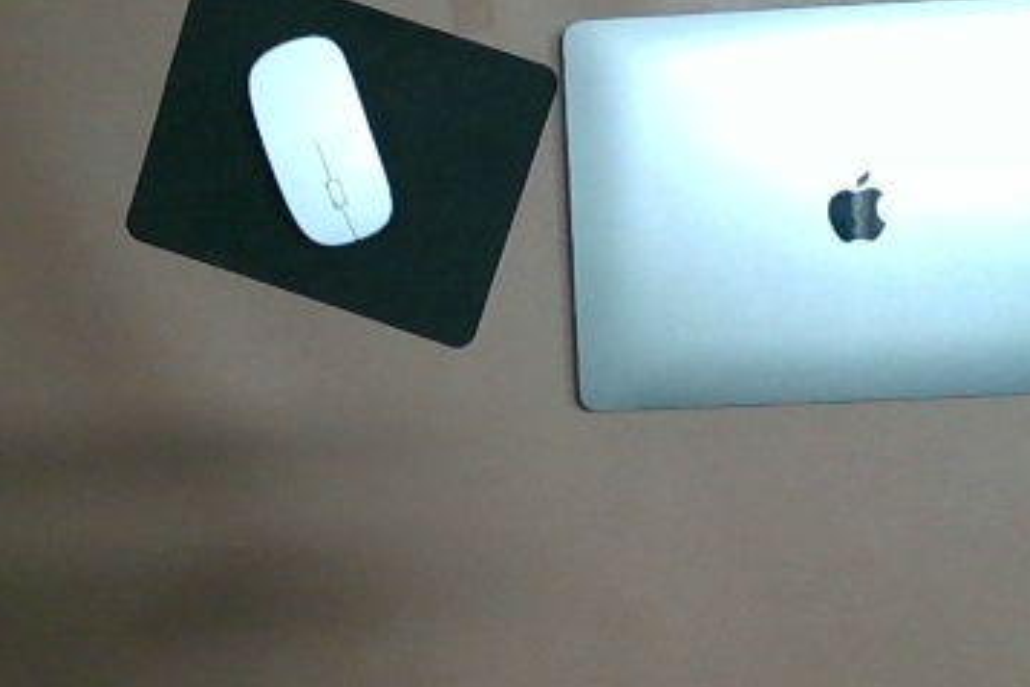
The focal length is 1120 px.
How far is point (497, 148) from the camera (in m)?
0.613
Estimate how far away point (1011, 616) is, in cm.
62.9
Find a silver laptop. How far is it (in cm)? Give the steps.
Position in the image: (881, 197)
Edge pixels: (852, 7), (871, 396)
Size in pixels = sqrt((871 - 852)^2 + (396 - 7)^2) = 389 px
Real size ≈ 20.8 cm
Distance from the camera = focal length * real size / size in pixels = 1120 * 20.8 / 389 = 59.9 cm
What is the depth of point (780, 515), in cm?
63.0
